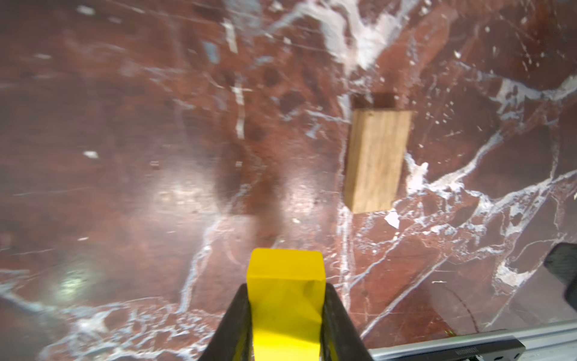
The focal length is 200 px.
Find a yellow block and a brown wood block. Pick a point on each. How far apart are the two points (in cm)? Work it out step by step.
Yellow block: pixel (285, 275), depth ≈ 7.7 cm
Brown wood block: pixel (381, 128), depth ≈ 11.4 cm
Difference in the image plane ≈ 8.1 cm
Depth difference = 11.4 − 7.7 = 3.7 cm
Straight-line distance = √(difference in the image plane² + depth difference²) = √(8.1² + 3.7²) = 8.9 cm
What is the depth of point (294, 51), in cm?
10.4
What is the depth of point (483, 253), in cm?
19.7
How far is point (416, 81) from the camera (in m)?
0.12
